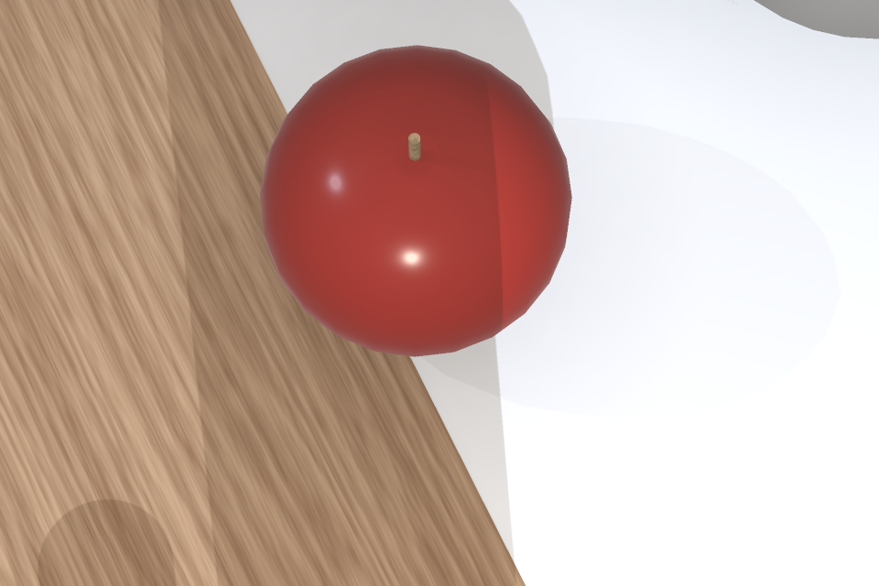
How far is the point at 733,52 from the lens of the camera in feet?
2.054

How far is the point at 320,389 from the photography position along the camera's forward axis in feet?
1.978

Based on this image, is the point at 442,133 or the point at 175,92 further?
the point at 175,92

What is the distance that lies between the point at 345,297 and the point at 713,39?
12.4 centimetres

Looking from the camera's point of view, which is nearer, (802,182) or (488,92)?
(488,92)

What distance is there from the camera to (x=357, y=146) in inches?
21.82

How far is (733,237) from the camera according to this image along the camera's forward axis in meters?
0.613

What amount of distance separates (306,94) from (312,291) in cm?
4.4

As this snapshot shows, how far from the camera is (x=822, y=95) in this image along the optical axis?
0.623m

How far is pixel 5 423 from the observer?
1.971 ft

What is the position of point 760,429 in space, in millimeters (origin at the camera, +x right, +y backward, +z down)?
(73, -601, 31)

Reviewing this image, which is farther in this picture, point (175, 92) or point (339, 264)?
point (175, 92)

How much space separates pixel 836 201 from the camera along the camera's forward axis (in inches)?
24.24

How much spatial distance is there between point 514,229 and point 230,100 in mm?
98

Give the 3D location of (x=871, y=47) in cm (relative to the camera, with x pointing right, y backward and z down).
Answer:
(10.2, -62.6, -5.8)

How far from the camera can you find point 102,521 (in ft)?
1.950

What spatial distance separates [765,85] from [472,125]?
9.8 centimetres

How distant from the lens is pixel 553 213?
566 mm

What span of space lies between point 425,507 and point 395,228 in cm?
7.7

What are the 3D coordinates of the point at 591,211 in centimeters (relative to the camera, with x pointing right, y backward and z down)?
(3.5, -61.5, -1.9)

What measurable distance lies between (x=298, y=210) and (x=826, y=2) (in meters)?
0.139
